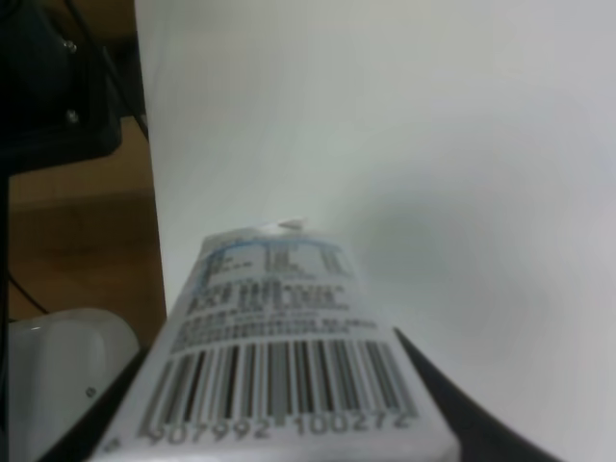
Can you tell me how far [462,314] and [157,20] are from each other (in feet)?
1.201

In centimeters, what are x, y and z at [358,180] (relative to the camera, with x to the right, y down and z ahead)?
(3.3, -4.7, 44.1)

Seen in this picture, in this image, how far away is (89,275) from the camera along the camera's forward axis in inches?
51.89

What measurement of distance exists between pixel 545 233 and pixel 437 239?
7.3 cm

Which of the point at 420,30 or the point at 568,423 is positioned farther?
the point at 420,30

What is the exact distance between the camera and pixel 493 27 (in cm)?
49.8

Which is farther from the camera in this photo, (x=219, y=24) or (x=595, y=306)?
(x=219, y=24)

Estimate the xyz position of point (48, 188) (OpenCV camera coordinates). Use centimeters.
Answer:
(-63.1, -13.1, 141.7)

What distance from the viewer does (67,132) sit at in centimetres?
46.8

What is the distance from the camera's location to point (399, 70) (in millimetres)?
484

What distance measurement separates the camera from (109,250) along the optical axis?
134.3 centimetres

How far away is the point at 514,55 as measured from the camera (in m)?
0.483

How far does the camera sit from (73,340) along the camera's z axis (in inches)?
21.54

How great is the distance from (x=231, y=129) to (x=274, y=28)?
0.109 metres

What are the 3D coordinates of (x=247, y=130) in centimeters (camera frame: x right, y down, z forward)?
(-5.2, -8.9, 46.9)

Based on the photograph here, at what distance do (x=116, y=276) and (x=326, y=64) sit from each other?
95.8 cm

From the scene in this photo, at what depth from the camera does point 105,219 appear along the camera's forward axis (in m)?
1.374

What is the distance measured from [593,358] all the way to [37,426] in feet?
1.390

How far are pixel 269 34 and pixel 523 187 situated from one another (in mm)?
250

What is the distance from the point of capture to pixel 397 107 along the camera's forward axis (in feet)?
1.537
